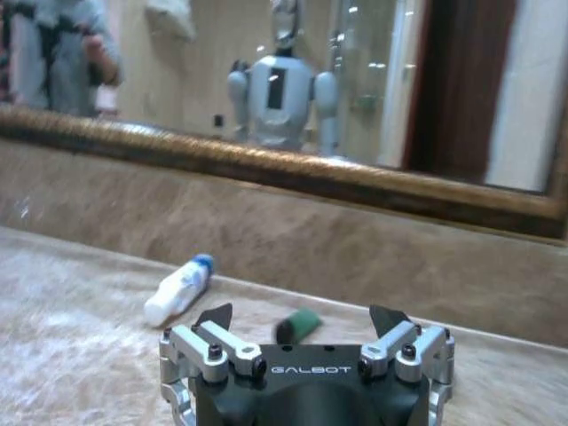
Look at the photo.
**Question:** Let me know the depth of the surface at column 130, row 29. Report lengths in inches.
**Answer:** 82.7

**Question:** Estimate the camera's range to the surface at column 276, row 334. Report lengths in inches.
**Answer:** 13.8

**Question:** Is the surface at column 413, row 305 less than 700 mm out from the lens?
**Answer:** yes

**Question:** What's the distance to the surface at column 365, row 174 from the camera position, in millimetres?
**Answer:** 456

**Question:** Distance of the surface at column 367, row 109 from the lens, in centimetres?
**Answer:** 218.6

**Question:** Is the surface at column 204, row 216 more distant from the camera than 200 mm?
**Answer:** yes

